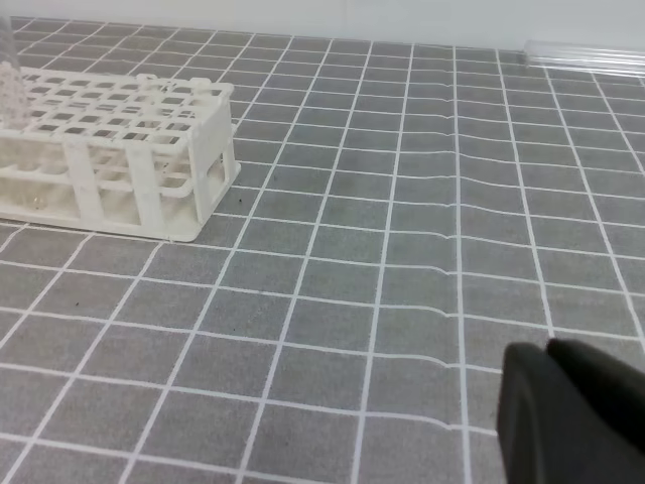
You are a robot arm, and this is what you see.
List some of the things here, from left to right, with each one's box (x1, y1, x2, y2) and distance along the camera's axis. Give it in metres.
1. white plastic test tube rack: [0, 69, 240, 241], 0.362 m
2. clear plastic tube: [524, 40, 645, 77], 0.661 m

